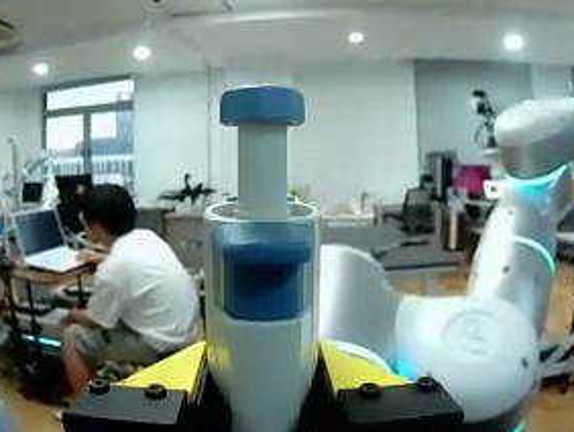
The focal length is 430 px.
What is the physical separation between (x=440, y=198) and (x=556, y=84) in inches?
96.63

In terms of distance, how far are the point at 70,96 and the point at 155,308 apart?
4926 mm

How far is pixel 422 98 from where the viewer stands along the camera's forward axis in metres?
5.175

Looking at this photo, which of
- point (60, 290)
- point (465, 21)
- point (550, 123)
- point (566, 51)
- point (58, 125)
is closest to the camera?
point (550, 123)

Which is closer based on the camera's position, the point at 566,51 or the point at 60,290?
the point at 60,290

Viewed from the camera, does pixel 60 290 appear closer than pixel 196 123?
Yes

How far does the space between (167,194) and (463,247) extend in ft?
11.075

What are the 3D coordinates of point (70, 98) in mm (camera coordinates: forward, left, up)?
(5367, 3036, 1615)

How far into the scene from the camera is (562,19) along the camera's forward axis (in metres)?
3.373

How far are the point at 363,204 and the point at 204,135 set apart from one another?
8.169 feet

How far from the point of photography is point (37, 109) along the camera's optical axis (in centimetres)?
564.1

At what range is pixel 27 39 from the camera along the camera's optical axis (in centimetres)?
360.7

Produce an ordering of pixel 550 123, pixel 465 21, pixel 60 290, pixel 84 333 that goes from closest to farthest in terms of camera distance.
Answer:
pixel 550 123, pixel 84 333, pixel 60 290, pixel 465 21

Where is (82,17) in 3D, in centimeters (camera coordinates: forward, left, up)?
(332.1, 185.5, 179.5)

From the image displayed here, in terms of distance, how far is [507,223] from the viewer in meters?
0.465

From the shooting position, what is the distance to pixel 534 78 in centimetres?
497.5

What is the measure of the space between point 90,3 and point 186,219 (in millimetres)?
2140

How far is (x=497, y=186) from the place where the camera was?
16.470 ft

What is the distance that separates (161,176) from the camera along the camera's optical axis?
544.5 cm

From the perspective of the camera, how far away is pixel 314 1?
3.479 m

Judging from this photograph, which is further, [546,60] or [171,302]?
[546,60]

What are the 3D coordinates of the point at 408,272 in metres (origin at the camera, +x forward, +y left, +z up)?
(1.801, -0.520, -0.244)

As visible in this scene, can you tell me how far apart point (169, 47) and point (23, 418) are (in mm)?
3911
